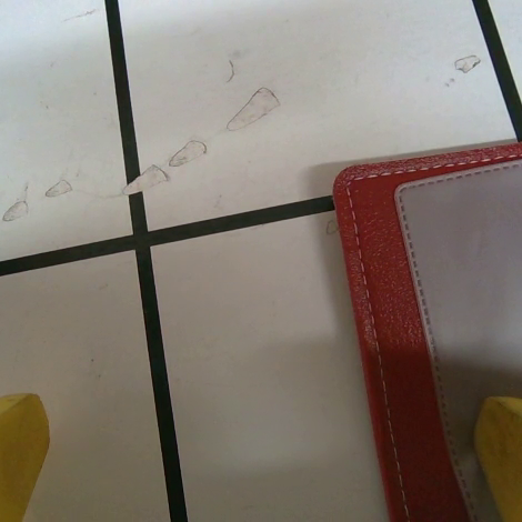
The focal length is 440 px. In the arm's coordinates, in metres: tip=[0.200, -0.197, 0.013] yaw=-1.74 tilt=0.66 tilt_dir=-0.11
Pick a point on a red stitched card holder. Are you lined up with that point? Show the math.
Red stitched card holder: at (424, 482)
Where the gripper would land if it went straight down: (263, 411)
Offset right in the picture: about 0.035 m
Offset up in the picture: about -0.013 m
Picture right, in the arm's axes = (cos(yaw), sin(yaw)) = (cos(-1.74), sin(-1.74)) = (-0.168, -0.986)
Picture up, in the arm's axes = (-sin(yaw), cos(yaw)) = (0.986, -0.168)
Move = offset right * picture right + offset up * picture up = 0.035 * (-0.168, -0.986) + (-0.013) * (0.986, -0.168) = (-0.019, -0.032) m
Goal = tip + move = (0.200, -0.197) + (-0.019, -0.032) = (0.181, -0.229) m
Distance to move = sqrt((-0.019)^2 + (-0.032)^2) = 0.037 m
Lined up (within 0.02 m)? 0.037 >= 0.02, so no
